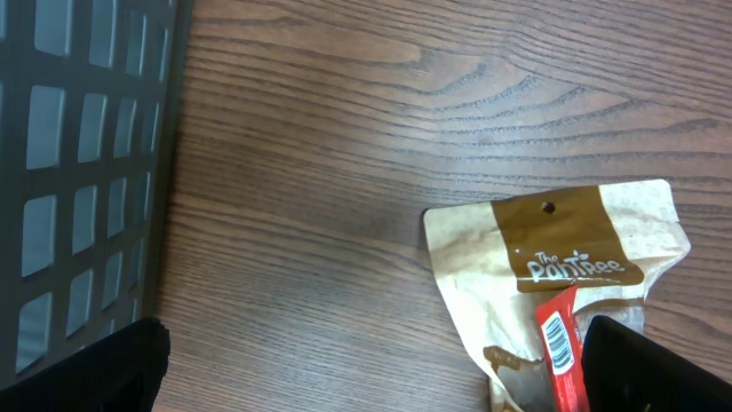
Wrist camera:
**Please give the horizontal and the vertical move that line up the jaws with the dark grid-walled basket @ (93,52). Answer in m. Reply in plain English.**
That's 0.101 m to the left and 0.064 m up.

**Robot, is the tan snack pouch under 0.25 m from your finger tips? Yes or no?**
yes

**How much farther forward along the gripper's pointing direction is the dark grid-walled basket than the fingertips in m? Reply in plain English.**
0.077 m forward.

